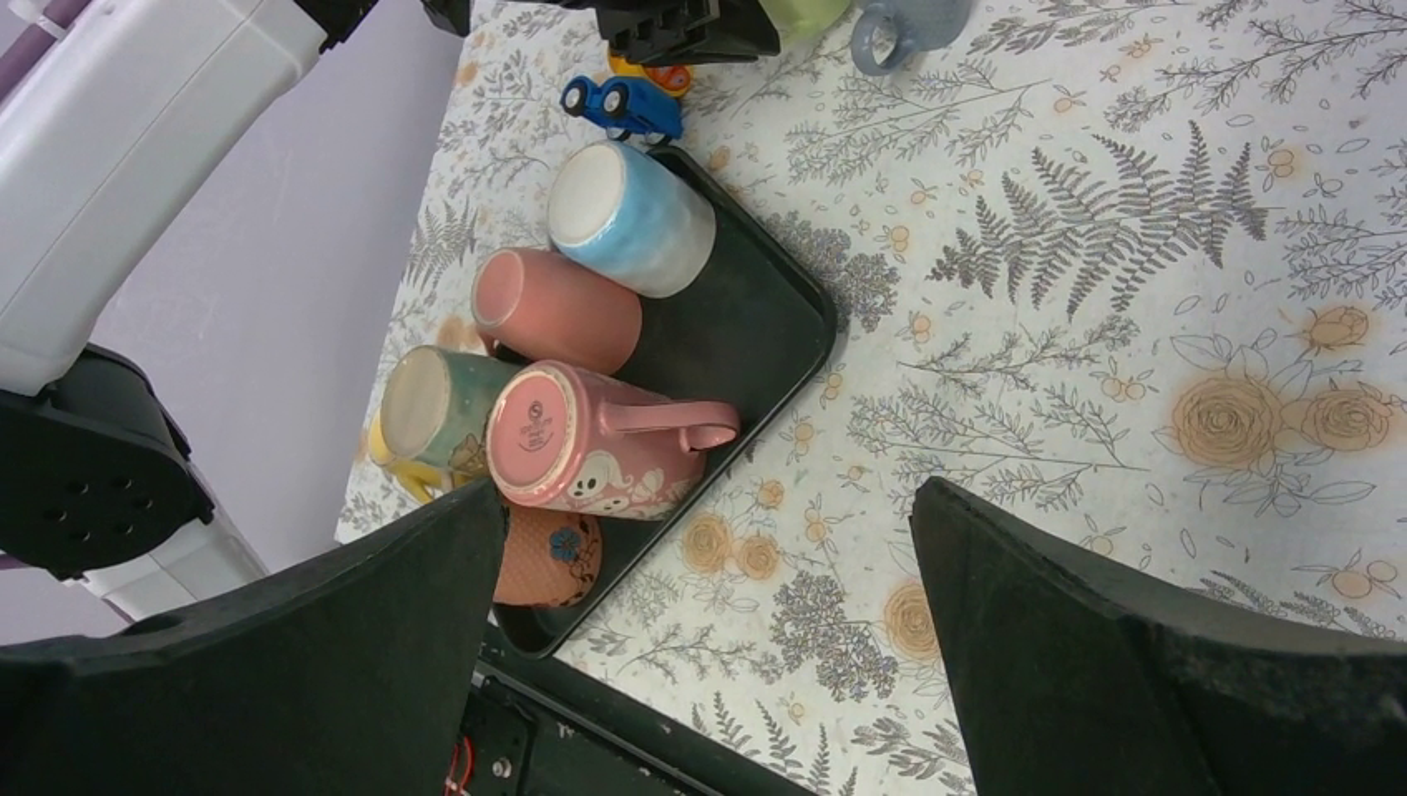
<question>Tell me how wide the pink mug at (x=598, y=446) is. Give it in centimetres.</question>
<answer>8.0 cm</answer>
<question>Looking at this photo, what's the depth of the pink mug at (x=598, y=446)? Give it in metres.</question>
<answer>0.400 m</answer>
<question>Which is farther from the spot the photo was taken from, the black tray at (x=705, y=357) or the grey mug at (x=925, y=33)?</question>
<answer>The black tray</answer>
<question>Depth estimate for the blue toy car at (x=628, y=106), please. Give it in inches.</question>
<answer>20.3 in</answer>
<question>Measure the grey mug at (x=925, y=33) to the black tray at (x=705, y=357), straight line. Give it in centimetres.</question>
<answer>24.0 cm</answer>
